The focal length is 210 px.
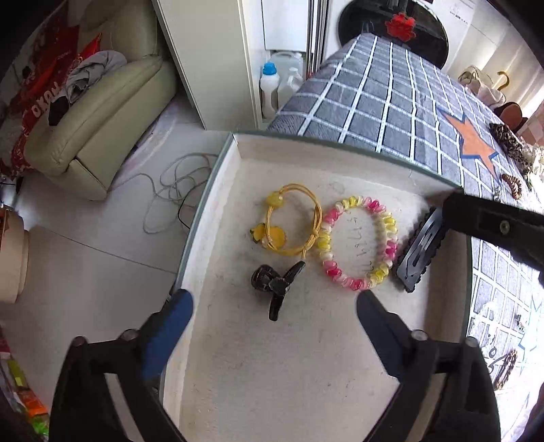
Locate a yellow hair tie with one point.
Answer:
(289, 223)

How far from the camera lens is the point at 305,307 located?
13.9cm

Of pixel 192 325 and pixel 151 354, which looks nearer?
pixel 151 354

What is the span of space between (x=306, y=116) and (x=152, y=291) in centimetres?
79.6

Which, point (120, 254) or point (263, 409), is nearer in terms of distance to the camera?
point (263, 409)

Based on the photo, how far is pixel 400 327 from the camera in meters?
0.071

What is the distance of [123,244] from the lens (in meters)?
0.754

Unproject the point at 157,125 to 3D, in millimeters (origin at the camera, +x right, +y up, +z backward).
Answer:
(-648, 589, -923)

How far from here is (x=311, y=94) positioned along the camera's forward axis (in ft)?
0.694

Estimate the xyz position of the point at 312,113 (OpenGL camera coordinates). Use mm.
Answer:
(41, 129, -199)

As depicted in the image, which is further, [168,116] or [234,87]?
[168,116]

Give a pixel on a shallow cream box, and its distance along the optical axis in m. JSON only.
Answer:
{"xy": [272, 356], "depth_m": 0.130}

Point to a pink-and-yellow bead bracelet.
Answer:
[357, 243]

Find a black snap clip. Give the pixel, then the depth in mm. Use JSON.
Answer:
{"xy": [420, 251], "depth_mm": 142}

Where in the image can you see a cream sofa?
(95, 115)

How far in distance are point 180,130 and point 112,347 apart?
3.696 ft

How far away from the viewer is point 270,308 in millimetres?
136

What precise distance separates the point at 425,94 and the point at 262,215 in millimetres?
337

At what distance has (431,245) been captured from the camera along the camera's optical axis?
0.469ft

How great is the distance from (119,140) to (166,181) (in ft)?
0.971

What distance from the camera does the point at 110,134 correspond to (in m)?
0.540

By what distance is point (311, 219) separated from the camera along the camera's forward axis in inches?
6.23
